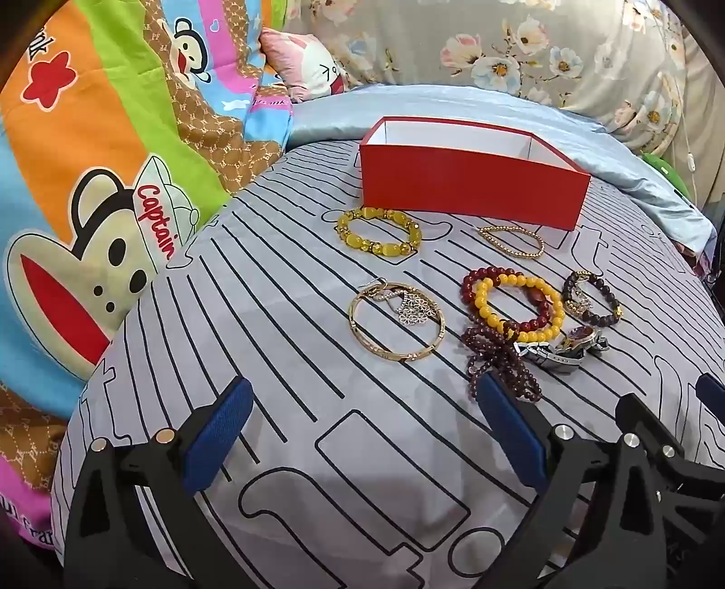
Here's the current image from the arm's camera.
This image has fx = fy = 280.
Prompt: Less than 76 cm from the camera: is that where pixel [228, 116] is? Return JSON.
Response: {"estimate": true}

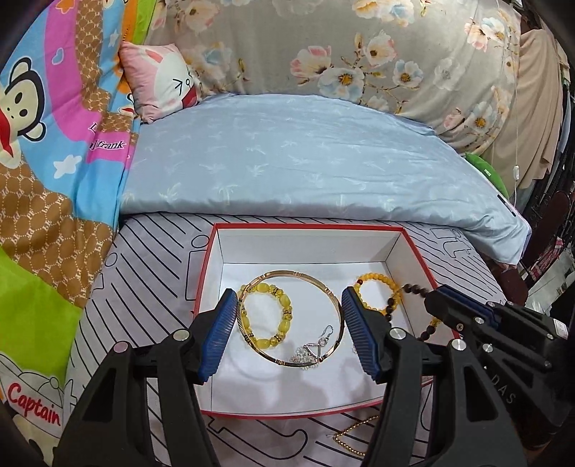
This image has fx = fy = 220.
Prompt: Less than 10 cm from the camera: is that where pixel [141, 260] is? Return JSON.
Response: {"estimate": false}

